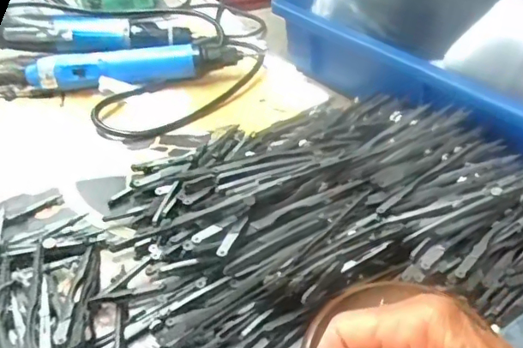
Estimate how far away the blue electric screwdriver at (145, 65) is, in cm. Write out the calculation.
Opposite edges: (23, 76), (240, 60)
True size across the view ≈ 22.6 cm
Size in the image = √((240 - 23)² + (76 - 60)²) = 218 px
Focal length ≈ 550 px
Distance from the camera = focal length · true size / size in the image = 550 · 22.6 / 218 = 57.0 cm
